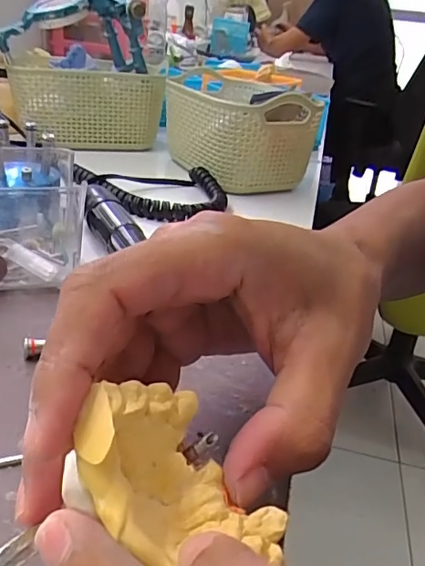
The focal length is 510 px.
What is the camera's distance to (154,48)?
3.960 feet

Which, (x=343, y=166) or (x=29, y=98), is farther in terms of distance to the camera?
(x=343, y=166)

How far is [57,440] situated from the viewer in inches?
4.67

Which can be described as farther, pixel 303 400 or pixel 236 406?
pixel 236 406

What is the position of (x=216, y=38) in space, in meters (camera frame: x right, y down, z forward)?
(0.013, -0.788, 1.636)

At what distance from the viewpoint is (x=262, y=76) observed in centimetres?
81.9

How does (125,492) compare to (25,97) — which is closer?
(125,492)

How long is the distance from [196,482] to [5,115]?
0.558 metres

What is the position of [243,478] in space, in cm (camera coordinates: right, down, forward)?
(0.8, 5.2, 13.6)

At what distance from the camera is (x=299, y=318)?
0.531 feet

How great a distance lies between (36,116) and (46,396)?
1.581 feet

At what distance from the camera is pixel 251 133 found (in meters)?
0.445

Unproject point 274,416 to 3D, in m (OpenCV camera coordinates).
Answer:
(0.017, 0.038, 0.143)

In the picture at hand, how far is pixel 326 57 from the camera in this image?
221.9cm

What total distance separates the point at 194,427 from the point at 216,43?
164.0 centimetres

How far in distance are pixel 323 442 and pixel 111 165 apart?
1.645 feet

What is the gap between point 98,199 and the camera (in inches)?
14.03

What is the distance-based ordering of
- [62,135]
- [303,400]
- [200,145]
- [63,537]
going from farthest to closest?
1. [62,135]
2. [200,145]
3. [303,400]
4. [63,537]

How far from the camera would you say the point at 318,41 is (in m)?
2.112

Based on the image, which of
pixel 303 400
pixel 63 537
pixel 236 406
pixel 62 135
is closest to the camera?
pixel 63 537

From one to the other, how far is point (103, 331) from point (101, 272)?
0.050ft

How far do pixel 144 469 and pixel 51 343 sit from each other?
0.136 ft

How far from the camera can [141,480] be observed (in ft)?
0.435
